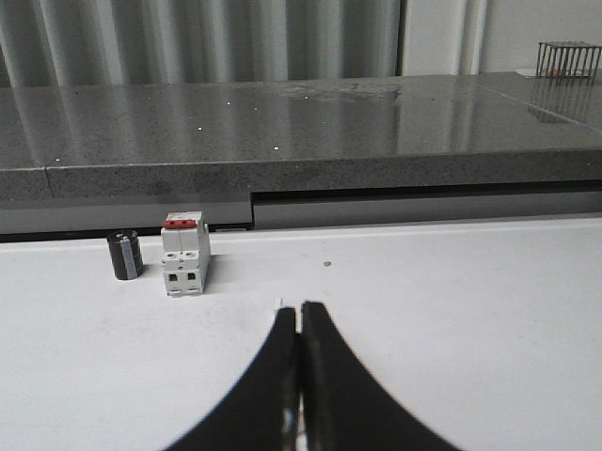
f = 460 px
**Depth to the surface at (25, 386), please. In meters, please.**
Around 0.360 m

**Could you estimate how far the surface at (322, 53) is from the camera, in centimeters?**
Around 113.0 cm

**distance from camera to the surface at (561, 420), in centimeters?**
Around 31.8 cm

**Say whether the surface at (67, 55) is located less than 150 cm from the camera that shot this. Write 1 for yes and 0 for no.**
1

